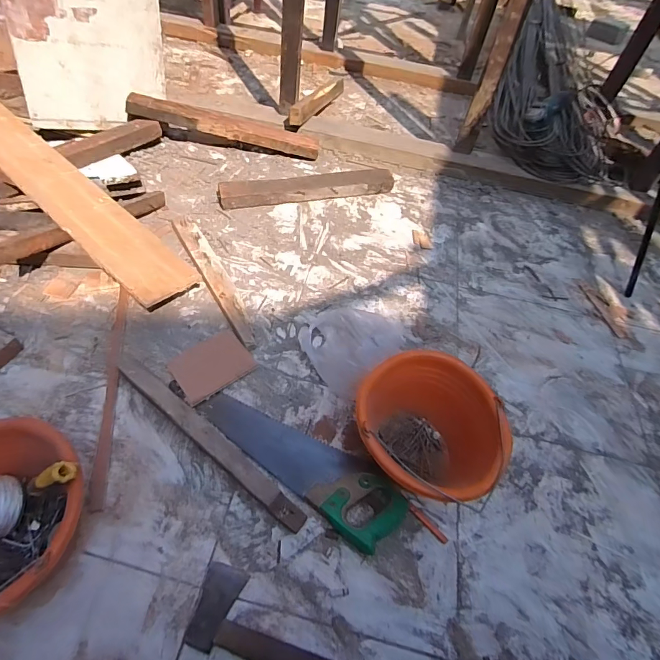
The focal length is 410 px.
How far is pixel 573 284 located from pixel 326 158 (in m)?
0.877

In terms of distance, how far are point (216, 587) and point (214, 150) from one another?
1286 mm

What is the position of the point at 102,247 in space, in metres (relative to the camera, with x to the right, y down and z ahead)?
(-0.517, -0.188, 0.908)

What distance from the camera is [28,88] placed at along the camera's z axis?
1.156 m

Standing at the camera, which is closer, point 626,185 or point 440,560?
point 440,560

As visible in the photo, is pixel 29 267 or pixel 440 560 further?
pixel 29 267

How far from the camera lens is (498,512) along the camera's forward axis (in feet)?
2.533

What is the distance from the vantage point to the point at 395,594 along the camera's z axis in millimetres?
687

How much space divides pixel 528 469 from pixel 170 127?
1.467 m

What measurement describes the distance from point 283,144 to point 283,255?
1.562 feet

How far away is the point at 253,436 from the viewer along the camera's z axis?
0.807 meters

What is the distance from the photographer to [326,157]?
4.707 ft

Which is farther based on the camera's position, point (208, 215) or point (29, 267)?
point (208, 215)

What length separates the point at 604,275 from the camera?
119.3 centimetres

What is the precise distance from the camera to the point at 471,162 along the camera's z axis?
1430mm

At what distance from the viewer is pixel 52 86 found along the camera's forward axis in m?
1.174

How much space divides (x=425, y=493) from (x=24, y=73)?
1.518 metres

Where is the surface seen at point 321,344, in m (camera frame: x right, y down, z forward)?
(-0.022, 0.029, 0.949)

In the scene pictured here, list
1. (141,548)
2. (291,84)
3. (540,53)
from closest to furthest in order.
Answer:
(141,548)
(291,84)
(540,53)

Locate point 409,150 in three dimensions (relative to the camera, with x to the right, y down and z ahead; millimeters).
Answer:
(278, -637, 1433)

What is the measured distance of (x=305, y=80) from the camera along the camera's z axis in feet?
6.027

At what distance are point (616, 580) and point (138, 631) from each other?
2.463 ft

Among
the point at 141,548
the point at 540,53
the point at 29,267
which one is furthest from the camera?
the point at 540,53
